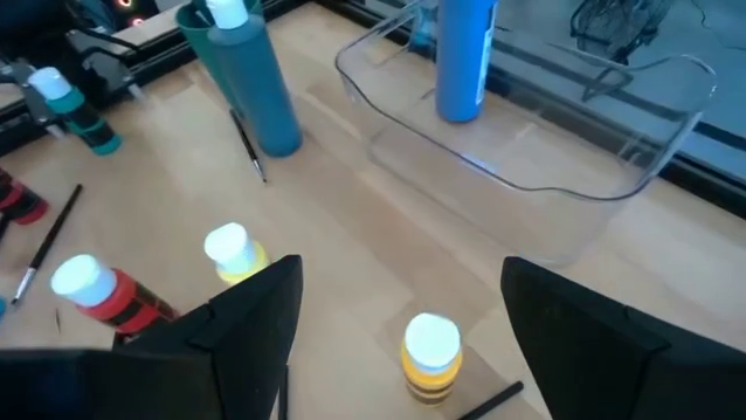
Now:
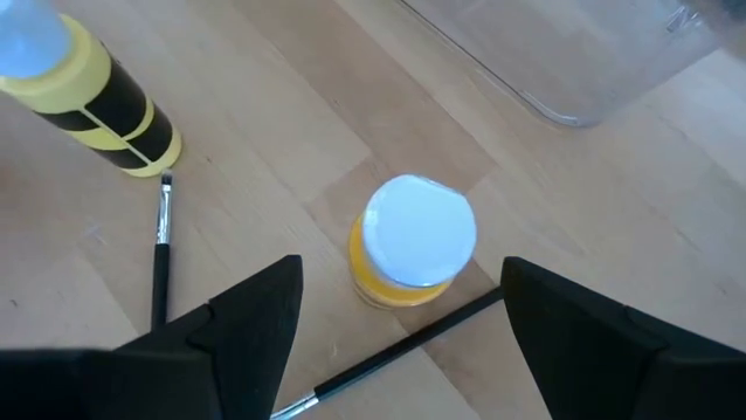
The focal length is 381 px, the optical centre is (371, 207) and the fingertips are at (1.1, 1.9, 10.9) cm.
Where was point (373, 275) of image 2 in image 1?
[415, 365]
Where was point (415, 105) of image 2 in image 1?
[442, 262]
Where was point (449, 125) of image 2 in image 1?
[466, 274]
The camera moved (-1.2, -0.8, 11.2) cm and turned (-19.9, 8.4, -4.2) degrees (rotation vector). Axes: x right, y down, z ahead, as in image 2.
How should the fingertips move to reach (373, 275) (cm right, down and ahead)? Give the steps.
In image 1: (415, 365)
Lens distortion: small
With the camera's turn undone = (415, 365) rotated by (19.9, -8.4, 4.2) degrees = (351, 225)
Shift in y = 225 - 275 = -50 px
Pixels from centre = 225 - 207 = 18 px
Depth = (focal length * move down - pixels from centre * move ahead) / shift = (381 * (-0.8) - 18 * 11.2) / (-50) = (-304.8 - 201.6) / (-50) = -506.4 / (-50) = 10.1 cm
Right of the camera = (x - centre x) * depth / focal length = (373 - 371) * 10.1 / 381 = 0.1 cm
Down from the camera = (y - centre y) * depth / focal length = (275 - 207) * 10.1 / 381 = 1.8 cm
Offset = (right, down, depth) - fingertips = (0.1, 1.8, 10.1) - (1.1, 1.9, 10.9) = (-1.0, -0.1, -0.8) cm
Between the fingers? yes
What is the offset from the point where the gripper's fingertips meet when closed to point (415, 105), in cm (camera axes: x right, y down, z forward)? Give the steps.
In image 1: (442, 262)
Lens distortion: small
With the camera's turn undone = (442, 262) rotated by (19.9, -8.4, 4.2) degrees = (386, 131)
Shift in x = 386 - 415 = -29 px
Pixels from centre = 386 - 371 = 15 px
Depth = (focal length * move right - pixels from centre * move ahead) / shift = (381 * (-1.2) - 15 * 11.2) / (-29) = (-457.2 - 168) / (-29) = -625.2 / (-29) = 21.6 cm
Right of the camera = (x - centre x) * depth / focal length = (415 - 371) * 21.6 / 381 = 2.5 cm
Down from the camera = (y - centre y) * depth / focal length = (105 - 207) * 21.6 / 381 = -5.8 cm
Offset = (right, down, depth) - fingertips = (2.5, -5.8, 21.6) - (1.1, 1.9, 10.9) = (1.4, -7.7, 10.7) cm
Between the fingers? no
